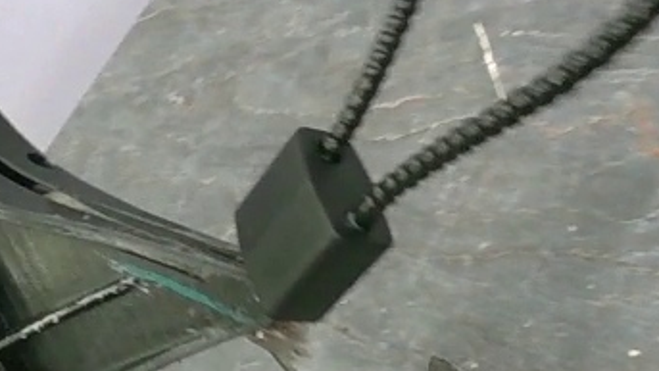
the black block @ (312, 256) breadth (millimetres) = 36
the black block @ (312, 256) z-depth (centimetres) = 18
